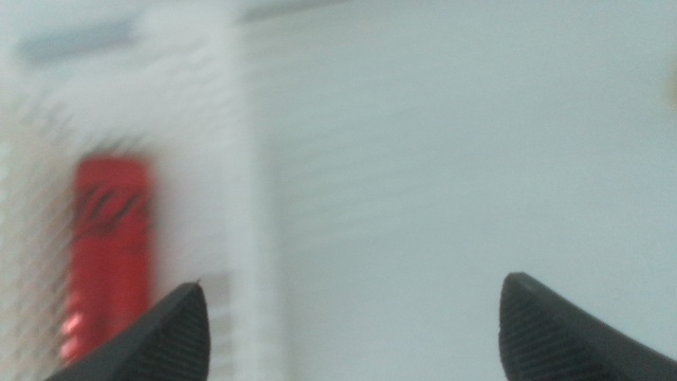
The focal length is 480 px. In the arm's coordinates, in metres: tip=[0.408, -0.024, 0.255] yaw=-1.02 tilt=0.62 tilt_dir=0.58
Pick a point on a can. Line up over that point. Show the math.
Can: at (107, 249)
Going straight down, the gripper lands at: (357, 316)
Error right in the image ≈ -0.176 m
Error up in the image ≈ 0.052 m
Image right, in the arm's axes = (cos(yaw), sin(yaw)) = (cos(-1.02), sin(-1.02)) = (0.523, -0.852)
Image up, in the arm's axes = (-sin(yaw), cos(yaw)) = (0.852, 0.523)
Move = error right · image right + error up · image up = -0.176 · (0.523, -0.852) + 0.052 · (0.852, 0.523) = (-0.048, 0.177) m
New position = tip + move = (0.408, -0.024) + (-0.048, 0.177) = (0.360, 0.153) m
Distance to move = √((-0.048)² + 0.177²) = 0.183 m
Lined up before moving (within 0.02 m)? 0.183 ≥ 0.02, so no
